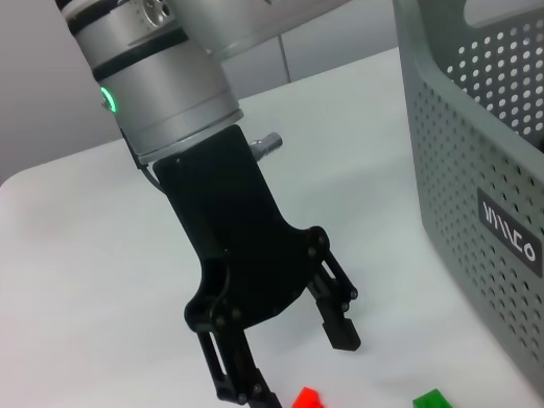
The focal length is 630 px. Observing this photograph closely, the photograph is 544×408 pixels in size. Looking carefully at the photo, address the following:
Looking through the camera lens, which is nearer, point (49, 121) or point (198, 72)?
point (198, 72)

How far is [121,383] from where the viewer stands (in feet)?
1.373

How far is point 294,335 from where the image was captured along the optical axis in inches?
16.40

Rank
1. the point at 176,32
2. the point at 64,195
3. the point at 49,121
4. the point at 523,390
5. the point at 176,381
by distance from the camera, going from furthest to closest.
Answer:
1. the point at 49,121
2. the point at 64,195
3. the point at 176,381
4. the point at 523,390
5. the point at 176,32

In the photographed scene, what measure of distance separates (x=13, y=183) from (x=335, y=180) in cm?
35.3

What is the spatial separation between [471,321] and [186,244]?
0.239 meters

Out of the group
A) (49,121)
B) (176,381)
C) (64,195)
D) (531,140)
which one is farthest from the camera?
(49,121)

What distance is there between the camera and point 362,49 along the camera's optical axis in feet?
2.546

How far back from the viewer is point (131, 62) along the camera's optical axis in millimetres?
276

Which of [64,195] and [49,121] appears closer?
[64,195]

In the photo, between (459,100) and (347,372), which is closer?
(459,100)

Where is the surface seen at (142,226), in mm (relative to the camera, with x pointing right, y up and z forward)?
(-114, -20, 561)

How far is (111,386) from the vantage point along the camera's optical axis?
41.9 centimetres

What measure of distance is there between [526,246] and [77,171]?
499 mm

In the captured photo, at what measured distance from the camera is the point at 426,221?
0.443m

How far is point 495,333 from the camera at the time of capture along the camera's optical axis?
0.366 metres

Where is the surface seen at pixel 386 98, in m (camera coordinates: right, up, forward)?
(0.117, 0.108, 0.647)

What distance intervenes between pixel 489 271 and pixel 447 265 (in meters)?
0.078

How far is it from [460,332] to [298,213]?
0.593 feet

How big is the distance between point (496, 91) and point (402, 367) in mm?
215

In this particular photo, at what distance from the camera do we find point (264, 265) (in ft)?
1.020

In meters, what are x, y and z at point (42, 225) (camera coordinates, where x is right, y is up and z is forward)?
(-0.214, -0.021, 0.599)

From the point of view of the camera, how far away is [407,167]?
1.772 ft
